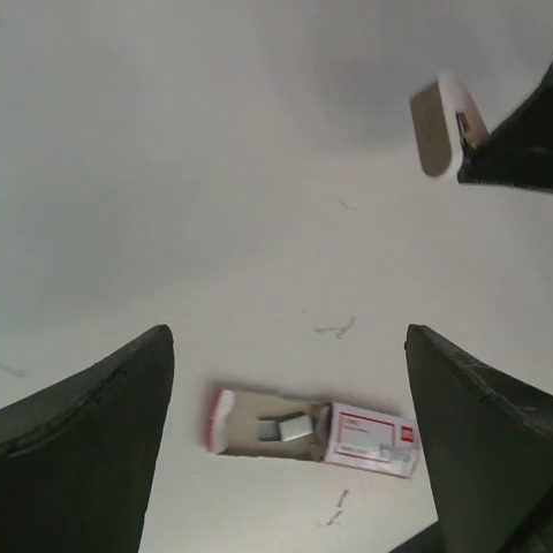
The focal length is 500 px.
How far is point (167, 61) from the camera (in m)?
0.344
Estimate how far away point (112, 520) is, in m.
0.100
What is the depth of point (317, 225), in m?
0.363
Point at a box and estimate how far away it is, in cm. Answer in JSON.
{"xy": [362, 438], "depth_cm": 32.0}
